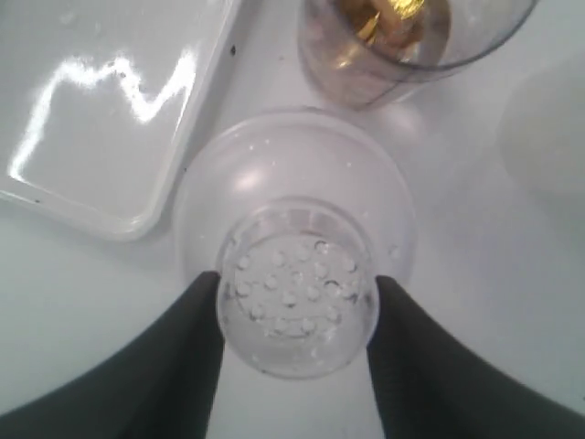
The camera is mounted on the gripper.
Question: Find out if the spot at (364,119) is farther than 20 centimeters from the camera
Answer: yes

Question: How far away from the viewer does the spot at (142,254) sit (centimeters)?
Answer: Looks like 30.6 centimeters.

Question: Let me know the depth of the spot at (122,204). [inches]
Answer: 11.9 inches from the camera.

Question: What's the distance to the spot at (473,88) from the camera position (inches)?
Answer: Maybe 12.3 inches.

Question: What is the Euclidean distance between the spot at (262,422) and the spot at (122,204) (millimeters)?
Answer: Straight line: 268 millimeters.

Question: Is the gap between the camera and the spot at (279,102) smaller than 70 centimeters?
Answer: yes

